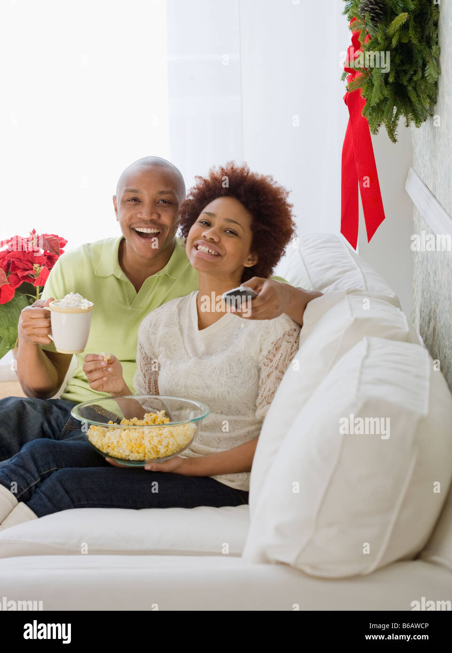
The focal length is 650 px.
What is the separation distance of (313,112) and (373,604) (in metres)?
2.86

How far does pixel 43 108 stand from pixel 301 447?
298 cm

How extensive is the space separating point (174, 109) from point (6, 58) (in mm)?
906

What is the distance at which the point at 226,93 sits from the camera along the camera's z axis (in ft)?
10.8

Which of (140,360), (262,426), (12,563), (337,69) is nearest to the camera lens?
(12,563)

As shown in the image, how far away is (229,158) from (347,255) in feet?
5.59

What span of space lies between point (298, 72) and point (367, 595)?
291 cm

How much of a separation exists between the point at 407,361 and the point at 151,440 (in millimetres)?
608

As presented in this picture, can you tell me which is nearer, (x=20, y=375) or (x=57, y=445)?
(x=57, y=445)

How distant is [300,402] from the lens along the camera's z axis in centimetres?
114

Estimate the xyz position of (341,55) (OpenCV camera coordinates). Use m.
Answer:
(0.52, -1.23, 2.93)

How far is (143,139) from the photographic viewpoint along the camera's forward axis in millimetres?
3340

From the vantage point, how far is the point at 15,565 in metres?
1.07

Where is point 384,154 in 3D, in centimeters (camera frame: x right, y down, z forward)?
(56, -61, 228)

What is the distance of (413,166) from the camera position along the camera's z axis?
214cm

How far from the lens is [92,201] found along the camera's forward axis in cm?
345

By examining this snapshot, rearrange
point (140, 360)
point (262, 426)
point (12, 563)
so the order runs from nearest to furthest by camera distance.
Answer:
point (12, 563) < point (262, 426) < point (140, 360)

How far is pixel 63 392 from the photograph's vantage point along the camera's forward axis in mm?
2012

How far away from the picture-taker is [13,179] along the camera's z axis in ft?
11.3

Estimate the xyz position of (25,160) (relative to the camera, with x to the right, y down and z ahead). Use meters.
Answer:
(-1.06, -0.88, 3.41)

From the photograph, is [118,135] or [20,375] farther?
[118,135]

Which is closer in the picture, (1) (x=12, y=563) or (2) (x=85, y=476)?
(1) (x=12, y=563)

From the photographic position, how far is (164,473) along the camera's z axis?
4.71ft
